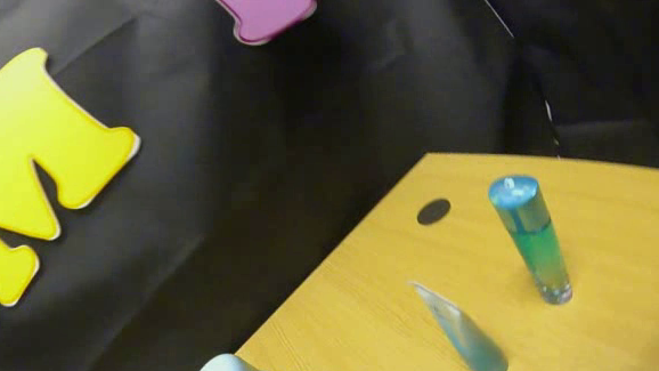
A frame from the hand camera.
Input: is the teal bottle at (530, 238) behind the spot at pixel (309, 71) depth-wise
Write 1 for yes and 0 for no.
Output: 0
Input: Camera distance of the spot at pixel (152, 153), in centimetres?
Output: 42.2 centimetres
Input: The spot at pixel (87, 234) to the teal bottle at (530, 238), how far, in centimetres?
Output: 47.6 centimetres
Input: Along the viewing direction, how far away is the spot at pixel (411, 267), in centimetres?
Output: 40.4 centimetres
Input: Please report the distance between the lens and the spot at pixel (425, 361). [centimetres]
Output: 27.7 centimetres
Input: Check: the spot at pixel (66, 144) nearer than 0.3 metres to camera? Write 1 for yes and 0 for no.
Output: 0
